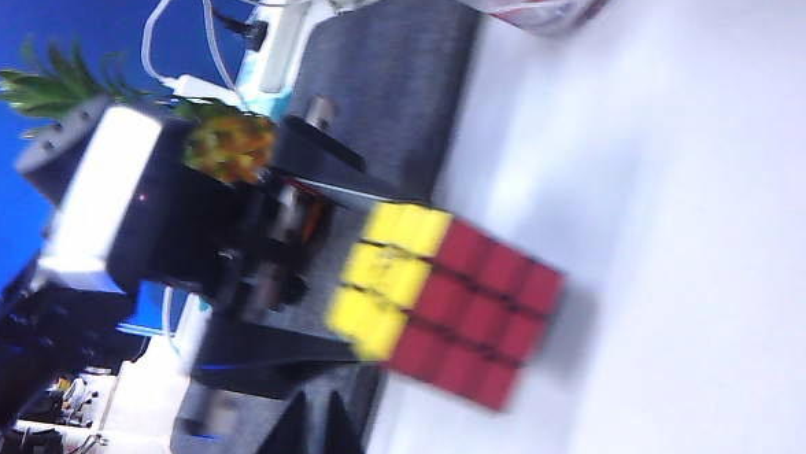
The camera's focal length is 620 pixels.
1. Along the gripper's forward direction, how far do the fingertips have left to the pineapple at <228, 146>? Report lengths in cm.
28.3 cm
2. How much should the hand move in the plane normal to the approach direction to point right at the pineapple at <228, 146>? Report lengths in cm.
9.2 cm to the left and 12.2 cm down
